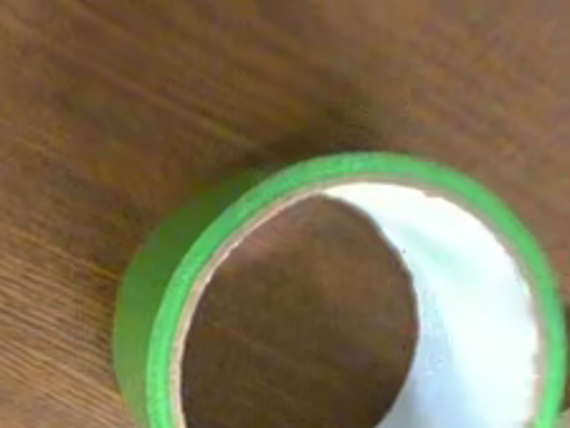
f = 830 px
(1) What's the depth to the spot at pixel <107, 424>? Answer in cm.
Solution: About 20.8cm.
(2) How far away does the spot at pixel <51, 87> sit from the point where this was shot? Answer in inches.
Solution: Looks like 8.0in.
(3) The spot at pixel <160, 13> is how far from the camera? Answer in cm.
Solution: Close to 21.1cm.
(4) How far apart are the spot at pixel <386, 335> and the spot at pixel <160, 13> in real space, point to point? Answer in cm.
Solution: Best guess: 10.3cm.
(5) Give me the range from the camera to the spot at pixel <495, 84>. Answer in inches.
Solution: Roughly 9.4in from the viewpoint.
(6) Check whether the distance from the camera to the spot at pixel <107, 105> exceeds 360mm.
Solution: No
